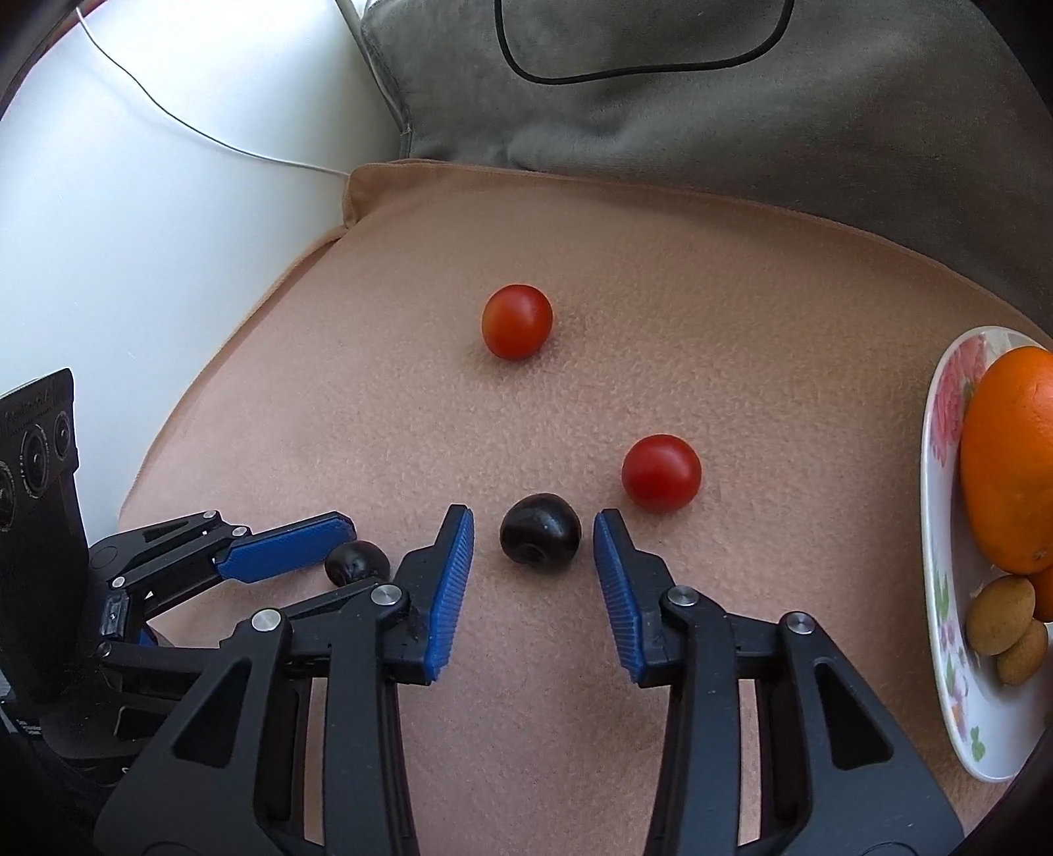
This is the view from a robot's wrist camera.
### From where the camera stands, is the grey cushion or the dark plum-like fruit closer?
dark plum-like fruit

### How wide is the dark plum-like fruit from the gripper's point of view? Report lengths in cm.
2.4

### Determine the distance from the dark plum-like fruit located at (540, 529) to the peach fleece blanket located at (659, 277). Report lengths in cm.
13.2

